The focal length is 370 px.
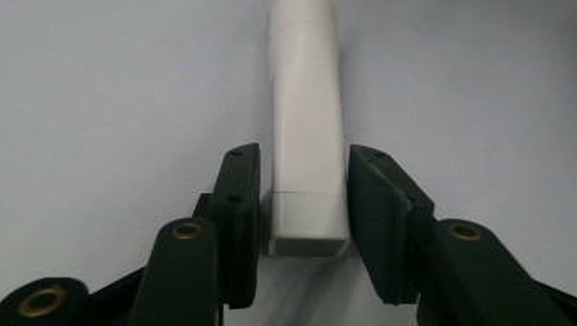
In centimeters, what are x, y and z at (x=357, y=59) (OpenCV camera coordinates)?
(2.8, -4.1, 14.8)

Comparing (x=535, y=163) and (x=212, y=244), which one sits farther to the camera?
(x=535, y=163)

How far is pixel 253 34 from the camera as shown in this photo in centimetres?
15.3

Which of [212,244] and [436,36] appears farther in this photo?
[436,36]

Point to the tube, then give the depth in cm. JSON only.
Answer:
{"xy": [305, 98], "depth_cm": 10.0}

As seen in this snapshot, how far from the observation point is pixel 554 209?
11.8 centimetres

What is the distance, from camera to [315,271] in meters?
0.103

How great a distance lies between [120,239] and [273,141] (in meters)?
0.054

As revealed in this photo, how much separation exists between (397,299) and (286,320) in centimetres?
3.3

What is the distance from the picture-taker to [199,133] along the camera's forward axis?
0.126 metres

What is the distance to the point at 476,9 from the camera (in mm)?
169

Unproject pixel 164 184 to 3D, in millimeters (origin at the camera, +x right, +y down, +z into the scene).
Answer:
(-40, 7, 115)

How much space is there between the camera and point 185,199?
0.370 ft

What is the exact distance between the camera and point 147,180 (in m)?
0.115

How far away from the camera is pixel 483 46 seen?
0.512ft

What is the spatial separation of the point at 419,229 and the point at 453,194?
52 mm

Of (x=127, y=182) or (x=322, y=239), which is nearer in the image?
(x=322, y=239)

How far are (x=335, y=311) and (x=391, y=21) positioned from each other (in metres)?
0.125
